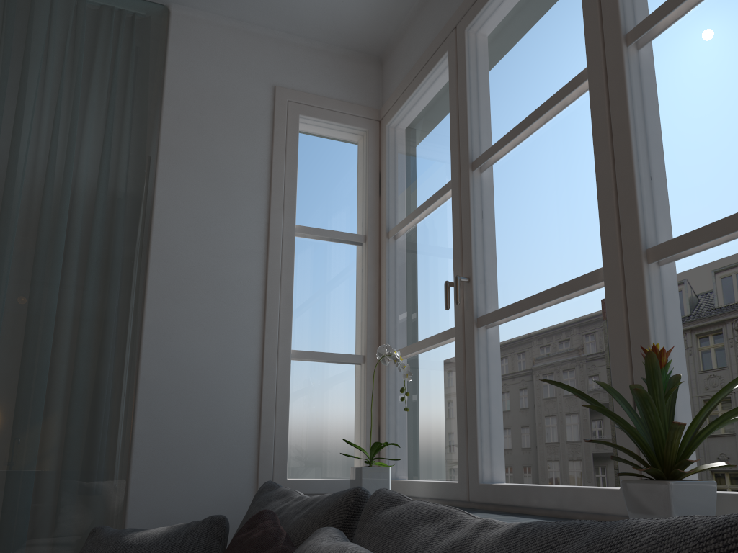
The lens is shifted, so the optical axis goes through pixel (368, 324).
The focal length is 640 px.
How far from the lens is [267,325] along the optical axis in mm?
2505

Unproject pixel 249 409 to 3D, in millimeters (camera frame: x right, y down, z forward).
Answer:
(-456, 323, 2422)

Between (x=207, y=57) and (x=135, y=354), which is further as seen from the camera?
(x=207, y=57)

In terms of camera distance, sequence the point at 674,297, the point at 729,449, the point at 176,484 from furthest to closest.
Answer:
the point at 729,449, the point at 674,297, the point at 176,484

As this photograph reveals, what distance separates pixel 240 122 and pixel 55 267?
945mm

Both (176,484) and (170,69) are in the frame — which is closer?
(176,484)

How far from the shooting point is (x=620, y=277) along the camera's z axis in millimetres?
1418

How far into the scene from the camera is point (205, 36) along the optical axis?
8.77 ft

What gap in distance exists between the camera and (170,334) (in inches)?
93.3

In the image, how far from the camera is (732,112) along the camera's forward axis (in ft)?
74.0

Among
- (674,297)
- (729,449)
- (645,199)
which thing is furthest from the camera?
(729,449)

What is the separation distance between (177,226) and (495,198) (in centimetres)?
2562

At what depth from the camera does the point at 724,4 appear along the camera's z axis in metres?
21.6

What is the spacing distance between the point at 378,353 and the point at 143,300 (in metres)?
0.96

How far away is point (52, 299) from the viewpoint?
88.3 inches

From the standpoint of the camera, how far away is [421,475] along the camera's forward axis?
89.3 ft

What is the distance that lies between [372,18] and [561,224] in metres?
24.9

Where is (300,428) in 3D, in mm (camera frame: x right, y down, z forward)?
(-3202, 4862, 29653)

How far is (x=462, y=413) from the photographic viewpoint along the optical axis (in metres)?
2.00

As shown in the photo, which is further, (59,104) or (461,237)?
(59,104)

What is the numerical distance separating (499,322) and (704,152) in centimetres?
1123

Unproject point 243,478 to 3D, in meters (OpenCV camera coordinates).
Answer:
(-0.47, 0.57, 2.36)

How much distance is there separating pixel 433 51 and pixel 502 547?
2.12 m
